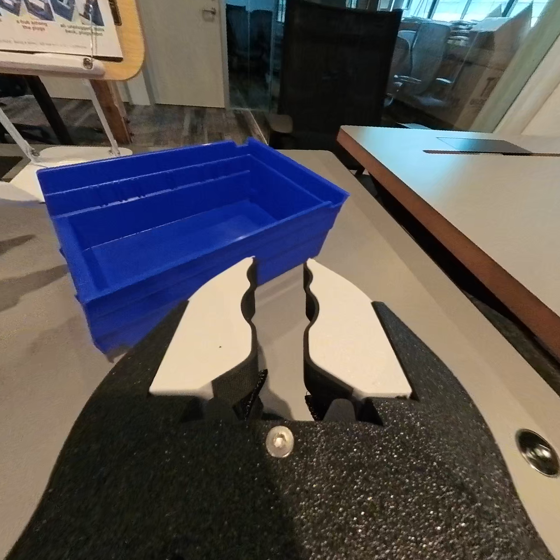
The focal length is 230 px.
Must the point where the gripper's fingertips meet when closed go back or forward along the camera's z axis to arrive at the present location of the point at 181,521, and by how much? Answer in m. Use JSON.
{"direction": "back", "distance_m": 0.104}

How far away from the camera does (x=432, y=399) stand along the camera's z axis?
60 millimetres

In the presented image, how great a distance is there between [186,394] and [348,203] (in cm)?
47.8

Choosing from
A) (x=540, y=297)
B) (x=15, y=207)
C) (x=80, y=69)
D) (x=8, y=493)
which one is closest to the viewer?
(x=8, y=493)

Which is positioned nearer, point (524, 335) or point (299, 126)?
point (524, 335)

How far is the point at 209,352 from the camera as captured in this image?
0.07 metres

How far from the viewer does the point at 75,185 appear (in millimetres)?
274

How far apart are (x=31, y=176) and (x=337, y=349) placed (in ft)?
1.99

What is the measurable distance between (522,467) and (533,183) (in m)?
0.56

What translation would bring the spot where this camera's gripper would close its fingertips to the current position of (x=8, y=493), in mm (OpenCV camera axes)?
(-187, 157, 19)

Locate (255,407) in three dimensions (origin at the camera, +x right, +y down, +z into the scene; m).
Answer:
(-0.021, 0.112, 0.207)

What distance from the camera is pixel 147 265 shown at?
306mm

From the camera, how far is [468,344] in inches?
10.97

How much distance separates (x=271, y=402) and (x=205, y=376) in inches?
6.88

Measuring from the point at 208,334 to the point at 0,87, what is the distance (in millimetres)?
2702

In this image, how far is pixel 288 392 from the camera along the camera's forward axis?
0.734ft

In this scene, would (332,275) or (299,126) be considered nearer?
(332,275)

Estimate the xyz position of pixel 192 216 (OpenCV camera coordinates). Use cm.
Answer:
(-14.4, -10.5, 38.8)

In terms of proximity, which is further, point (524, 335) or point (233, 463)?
point (524, 335)

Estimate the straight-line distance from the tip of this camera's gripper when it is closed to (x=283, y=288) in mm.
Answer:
167

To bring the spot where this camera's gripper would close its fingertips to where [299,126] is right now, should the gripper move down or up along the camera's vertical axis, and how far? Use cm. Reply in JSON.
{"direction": "up", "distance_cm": 64.6}

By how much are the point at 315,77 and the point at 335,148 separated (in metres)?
0.27

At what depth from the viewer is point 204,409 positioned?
6.3cm

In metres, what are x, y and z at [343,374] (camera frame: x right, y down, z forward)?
(0.018, 0.026, 0.066)

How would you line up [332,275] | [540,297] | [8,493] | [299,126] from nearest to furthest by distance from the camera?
[332,275] < [8,493] < [540,297] < [299,126]

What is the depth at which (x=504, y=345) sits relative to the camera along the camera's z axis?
11.11 inches

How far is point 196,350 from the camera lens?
7.3cm
